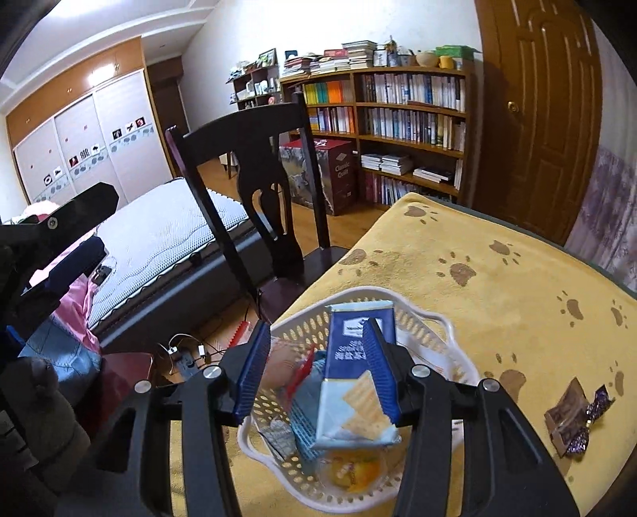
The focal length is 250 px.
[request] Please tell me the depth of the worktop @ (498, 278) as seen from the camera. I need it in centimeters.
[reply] about 28 cm
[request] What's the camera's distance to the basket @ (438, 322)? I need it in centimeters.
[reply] about 19 cm
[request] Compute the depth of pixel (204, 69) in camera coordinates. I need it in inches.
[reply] about 111 in
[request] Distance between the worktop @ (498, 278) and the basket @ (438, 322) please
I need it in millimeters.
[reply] about 186 mm
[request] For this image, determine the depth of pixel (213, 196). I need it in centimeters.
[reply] about 161 cm
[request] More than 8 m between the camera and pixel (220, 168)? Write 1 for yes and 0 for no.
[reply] 0
